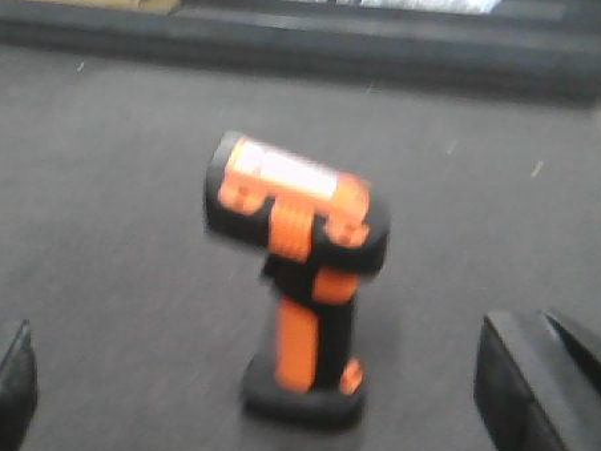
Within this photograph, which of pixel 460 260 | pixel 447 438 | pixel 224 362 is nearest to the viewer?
pixel 447 438

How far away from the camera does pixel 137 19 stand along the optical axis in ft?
3.151

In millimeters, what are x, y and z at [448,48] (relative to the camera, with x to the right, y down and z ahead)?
(198, -238, 893)

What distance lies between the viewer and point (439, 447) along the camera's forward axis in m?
0.428

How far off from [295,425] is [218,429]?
49 mm

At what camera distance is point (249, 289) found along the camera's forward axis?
1.790 ft

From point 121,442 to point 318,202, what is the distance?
20.4cm

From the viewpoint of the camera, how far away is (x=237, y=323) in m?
0.510

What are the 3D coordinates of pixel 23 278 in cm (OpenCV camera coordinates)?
(-23.1, 4.5, 54.3)

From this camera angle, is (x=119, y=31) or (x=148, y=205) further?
(x=119, y=31)

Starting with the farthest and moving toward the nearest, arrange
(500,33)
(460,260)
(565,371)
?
1. (500,33)
2. (460,260)
3. (565,371)

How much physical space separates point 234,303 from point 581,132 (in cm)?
52.4

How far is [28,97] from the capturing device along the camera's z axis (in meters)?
0.861

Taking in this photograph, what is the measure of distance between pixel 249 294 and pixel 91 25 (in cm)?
63.7

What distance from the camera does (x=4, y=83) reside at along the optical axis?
0.899 m

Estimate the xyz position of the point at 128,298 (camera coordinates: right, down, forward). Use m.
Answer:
(-0.139, 0.059, 0.529)

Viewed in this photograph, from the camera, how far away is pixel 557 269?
1.937 ft

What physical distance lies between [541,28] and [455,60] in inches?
11.13

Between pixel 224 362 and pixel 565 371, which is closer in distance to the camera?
pixel 565 371

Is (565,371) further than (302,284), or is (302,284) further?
(302,284)

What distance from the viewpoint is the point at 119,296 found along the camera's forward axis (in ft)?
1.743

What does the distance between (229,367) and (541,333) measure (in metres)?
0.384

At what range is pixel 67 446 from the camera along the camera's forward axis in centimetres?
41.1
